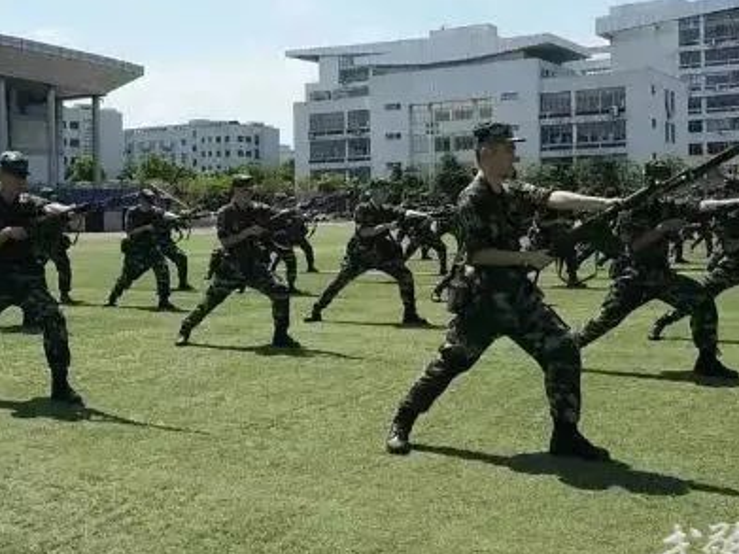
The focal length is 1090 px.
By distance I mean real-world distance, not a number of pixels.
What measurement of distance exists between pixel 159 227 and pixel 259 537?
1249 cm

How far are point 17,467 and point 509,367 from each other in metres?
5.56

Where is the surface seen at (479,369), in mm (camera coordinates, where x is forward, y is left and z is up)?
(11100, -1101, -927)

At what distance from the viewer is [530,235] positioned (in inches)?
341

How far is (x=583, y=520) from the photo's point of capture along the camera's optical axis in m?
6.04

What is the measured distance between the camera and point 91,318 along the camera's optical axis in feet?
53.5

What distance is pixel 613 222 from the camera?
9.53 metres

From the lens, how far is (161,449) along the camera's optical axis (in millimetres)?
7765

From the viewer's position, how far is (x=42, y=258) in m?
9.91

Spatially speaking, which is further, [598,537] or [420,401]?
[420,401]

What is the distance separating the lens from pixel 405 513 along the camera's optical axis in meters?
6.18

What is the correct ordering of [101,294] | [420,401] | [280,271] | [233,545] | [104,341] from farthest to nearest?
[280,271] → [101,294] → [104,341] → [420,401] → [233,545]

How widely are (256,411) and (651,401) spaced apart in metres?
3.40

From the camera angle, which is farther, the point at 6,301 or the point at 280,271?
the point at 280,271

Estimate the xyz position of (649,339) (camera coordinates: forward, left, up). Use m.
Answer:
(13.59, -3.43, -0.76)

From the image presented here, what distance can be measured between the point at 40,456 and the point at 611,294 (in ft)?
19.4

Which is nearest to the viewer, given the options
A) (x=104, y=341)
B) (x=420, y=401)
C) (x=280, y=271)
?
(x=420, y=401)

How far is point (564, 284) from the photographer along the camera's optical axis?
23.3 meters

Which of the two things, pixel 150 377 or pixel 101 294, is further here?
pixel 101 294

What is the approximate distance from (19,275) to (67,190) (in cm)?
6363

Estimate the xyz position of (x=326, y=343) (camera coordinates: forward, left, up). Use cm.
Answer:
(1353, 54, -81)

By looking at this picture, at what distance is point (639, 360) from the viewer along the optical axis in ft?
39.3

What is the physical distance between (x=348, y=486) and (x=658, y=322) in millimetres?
7604
